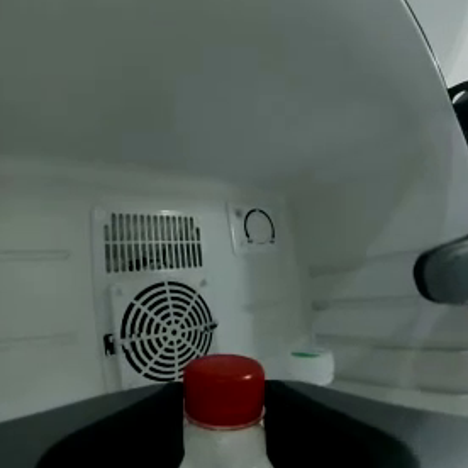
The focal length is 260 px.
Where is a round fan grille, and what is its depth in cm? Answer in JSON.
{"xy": [168, 326], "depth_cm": 19.6}
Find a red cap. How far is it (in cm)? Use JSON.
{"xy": [224, 387], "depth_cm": 9.0}
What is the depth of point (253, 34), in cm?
9.5
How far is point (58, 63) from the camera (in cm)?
8.9
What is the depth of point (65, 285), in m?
0.167
